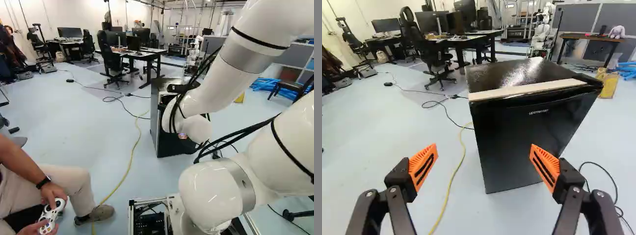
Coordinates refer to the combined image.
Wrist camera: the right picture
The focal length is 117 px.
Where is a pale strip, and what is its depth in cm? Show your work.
Location: (528, 90)
Edge pixels: (467, 96), (583, 81)
Span in pixels = √((583 − 467)² + (96 − 81)²) = 117 px
Actual span ≈ 42.6 cm
Depth = focal length × actual span ÷ span in pixels = 117 × 42.6 ÷ 117 = 42.6 cm
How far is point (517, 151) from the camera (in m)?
0.563
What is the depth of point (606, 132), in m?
1.268
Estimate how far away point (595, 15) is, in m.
2.153
